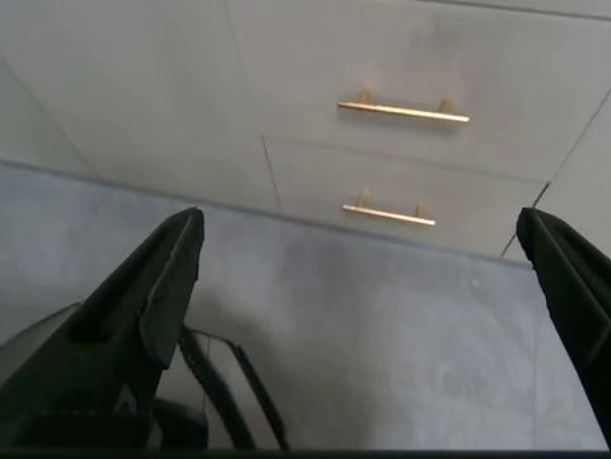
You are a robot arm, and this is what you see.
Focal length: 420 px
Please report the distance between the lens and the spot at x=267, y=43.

18.3 inches

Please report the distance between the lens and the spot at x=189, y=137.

26.4 inches

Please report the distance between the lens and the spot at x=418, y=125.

19.7 inches

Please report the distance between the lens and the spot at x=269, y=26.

17.5 inches

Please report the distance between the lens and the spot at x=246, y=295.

33.5 inches

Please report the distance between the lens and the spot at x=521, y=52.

15.1 inches

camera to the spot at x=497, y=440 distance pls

26.6 inches

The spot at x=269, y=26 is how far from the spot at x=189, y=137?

10.9 inches

